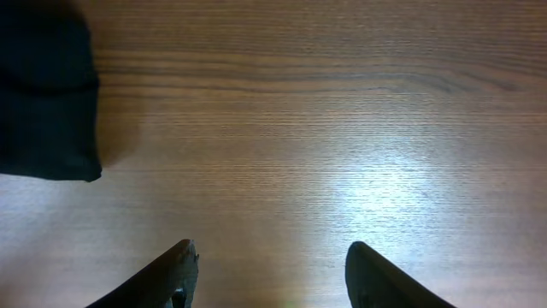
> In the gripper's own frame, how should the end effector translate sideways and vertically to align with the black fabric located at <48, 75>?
Move 0.176 metres left and 0.037 metres up.
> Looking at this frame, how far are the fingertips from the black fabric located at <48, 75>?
Looks like 0.233 metres.
